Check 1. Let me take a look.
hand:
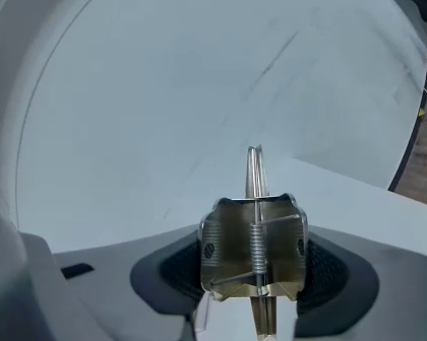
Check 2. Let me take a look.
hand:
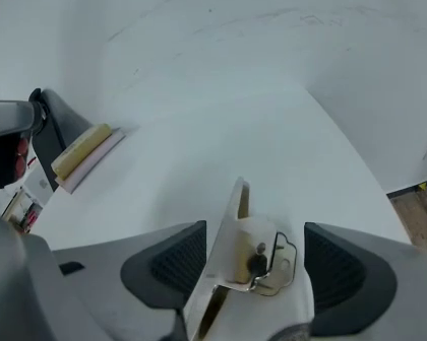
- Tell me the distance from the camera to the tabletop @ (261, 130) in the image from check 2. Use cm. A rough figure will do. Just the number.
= 28
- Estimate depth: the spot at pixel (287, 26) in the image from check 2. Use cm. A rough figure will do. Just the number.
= 24
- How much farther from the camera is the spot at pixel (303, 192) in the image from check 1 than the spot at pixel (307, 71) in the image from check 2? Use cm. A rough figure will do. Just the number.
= 11
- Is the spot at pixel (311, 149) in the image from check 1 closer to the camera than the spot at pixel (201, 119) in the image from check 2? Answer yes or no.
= no
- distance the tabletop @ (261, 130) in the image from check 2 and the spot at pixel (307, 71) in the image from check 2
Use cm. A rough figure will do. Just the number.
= 23
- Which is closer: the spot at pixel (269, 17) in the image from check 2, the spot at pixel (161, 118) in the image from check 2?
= spot at pixel (269, 17) in the image from check 2
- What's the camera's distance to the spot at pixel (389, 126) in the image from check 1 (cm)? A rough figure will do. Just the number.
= 48
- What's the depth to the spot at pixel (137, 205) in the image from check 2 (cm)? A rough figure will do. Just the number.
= 27
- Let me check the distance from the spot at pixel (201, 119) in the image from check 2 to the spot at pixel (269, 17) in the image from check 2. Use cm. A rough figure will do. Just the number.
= 31
